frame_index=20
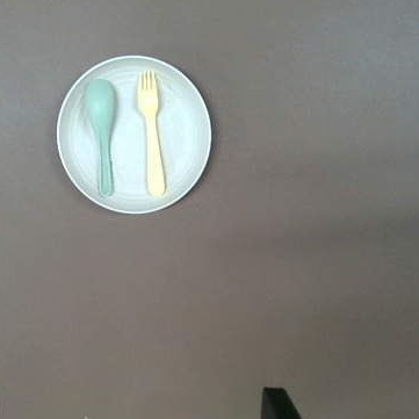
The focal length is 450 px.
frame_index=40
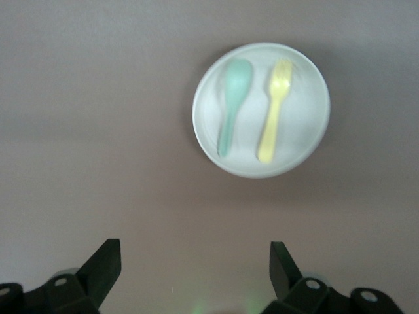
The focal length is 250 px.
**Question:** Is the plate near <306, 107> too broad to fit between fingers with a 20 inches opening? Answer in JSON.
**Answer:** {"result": false}

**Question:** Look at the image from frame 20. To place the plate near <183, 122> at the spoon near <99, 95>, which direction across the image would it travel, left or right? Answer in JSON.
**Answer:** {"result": "left"}

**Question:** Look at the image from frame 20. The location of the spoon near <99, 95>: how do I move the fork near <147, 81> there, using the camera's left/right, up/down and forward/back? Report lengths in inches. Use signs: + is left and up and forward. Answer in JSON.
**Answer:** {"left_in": 2.4, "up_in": -0.7, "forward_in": -0.1}

